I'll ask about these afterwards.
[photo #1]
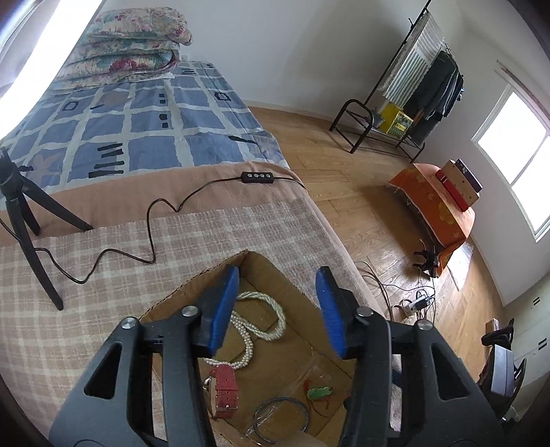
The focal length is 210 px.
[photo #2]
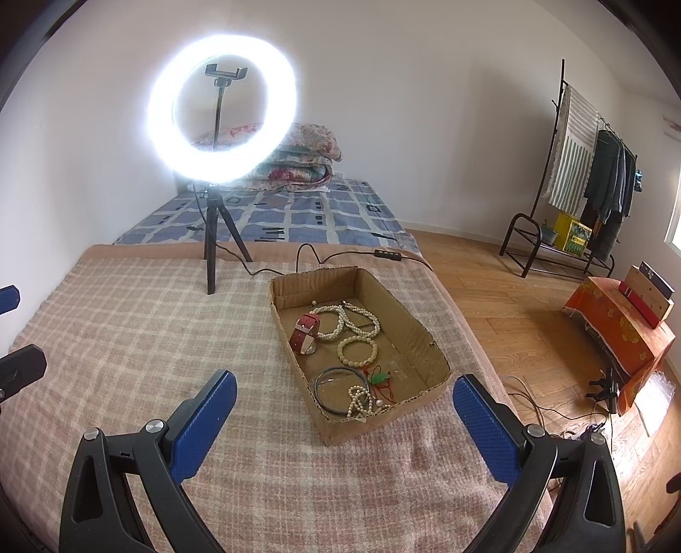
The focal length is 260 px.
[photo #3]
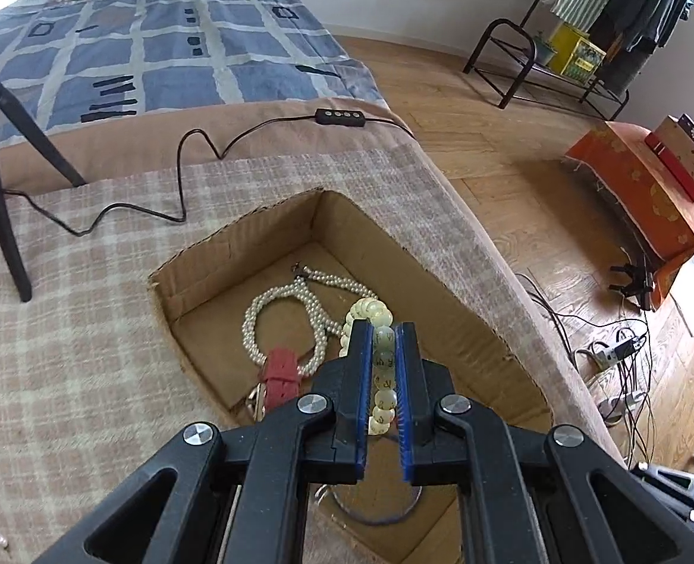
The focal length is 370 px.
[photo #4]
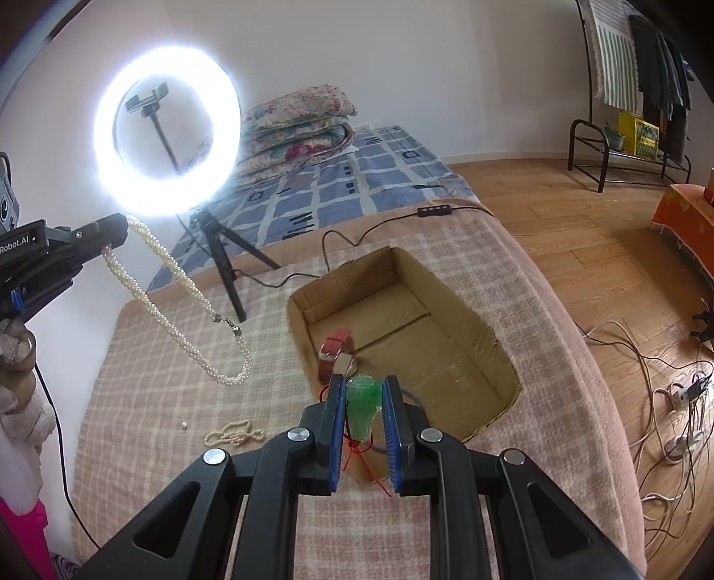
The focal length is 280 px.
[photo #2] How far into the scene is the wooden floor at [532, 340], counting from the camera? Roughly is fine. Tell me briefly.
97 cm or so.
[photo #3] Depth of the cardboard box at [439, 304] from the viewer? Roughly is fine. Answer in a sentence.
I'd estimate 28 cm.
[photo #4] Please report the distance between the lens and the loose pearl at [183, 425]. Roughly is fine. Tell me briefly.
Looks like 32 cm.
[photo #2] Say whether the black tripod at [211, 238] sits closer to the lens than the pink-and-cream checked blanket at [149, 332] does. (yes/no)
no
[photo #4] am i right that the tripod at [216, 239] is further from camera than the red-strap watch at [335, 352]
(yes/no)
yes
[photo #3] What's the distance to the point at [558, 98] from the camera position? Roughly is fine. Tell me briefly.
Estimated at 197 cm.
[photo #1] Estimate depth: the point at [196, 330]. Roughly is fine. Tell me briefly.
About 7 cm from the camera.
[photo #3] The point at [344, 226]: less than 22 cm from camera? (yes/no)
no
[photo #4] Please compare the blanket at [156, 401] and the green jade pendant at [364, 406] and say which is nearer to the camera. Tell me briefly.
Closer: the green jade pendant
